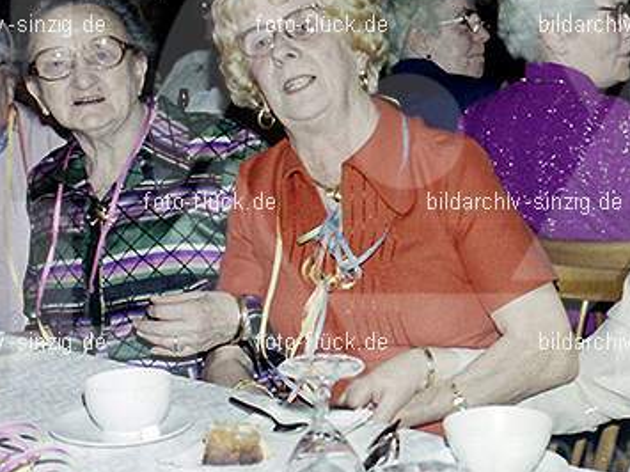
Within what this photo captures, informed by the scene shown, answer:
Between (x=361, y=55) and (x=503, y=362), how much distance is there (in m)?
0.69

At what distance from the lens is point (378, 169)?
93.3 inches

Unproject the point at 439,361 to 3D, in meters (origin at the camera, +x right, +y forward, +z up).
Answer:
(0.23, 2.25, -0.23)

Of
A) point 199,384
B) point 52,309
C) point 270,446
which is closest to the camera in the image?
point 270,446

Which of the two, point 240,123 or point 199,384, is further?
point 240,123

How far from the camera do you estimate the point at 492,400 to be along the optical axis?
2230 mm

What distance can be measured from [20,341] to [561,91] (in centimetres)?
151

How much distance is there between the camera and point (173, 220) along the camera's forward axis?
107 inches

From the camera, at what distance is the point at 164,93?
14.8ft

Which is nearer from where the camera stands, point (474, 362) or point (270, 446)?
point (270, 446)

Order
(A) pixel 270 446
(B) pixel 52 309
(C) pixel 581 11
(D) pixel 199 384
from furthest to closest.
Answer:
(C) pixel 581 11 > (B) pixel 52 309 > (D) pixel 199 384 > (A) pixel 270 446

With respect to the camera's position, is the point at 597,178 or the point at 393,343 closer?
the point at 393,343

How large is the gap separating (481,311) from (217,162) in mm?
724

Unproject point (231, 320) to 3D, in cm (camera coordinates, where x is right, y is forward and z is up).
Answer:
(-16, 243, -16)

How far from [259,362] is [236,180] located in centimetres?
42

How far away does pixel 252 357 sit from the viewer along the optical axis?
248 cm

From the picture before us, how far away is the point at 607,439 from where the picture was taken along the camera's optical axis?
2.76m

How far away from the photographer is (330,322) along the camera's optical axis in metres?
2.42

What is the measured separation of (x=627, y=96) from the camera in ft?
13.1

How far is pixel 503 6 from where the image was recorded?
3391mm

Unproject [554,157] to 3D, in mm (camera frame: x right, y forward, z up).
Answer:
(604, 3104, 199)

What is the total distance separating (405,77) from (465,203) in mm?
1428

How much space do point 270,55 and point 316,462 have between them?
1.12m
